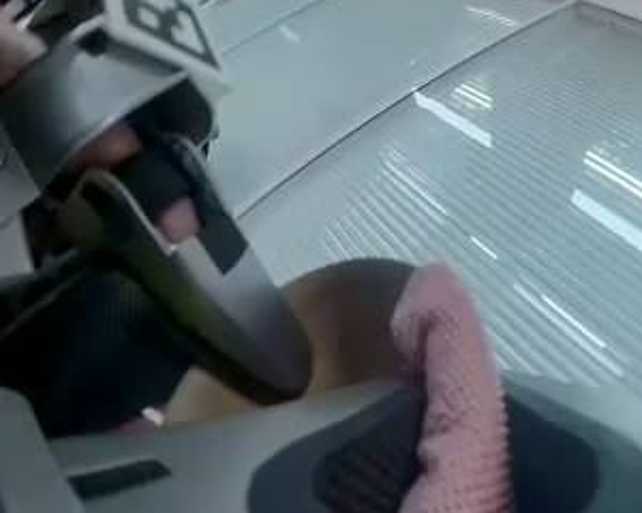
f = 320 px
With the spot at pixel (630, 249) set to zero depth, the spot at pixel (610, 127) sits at nine centimetres.
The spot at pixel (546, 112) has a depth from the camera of fifty-four centimetres.
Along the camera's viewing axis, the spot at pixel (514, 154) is fifty-four centimetres out.
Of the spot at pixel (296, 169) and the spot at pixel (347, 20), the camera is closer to the spot at pixel (296, 169).
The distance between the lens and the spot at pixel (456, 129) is sixty-three centimetres.
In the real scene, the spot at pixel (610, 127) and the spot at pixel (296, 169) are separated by seventy-three centimetres, point to point.
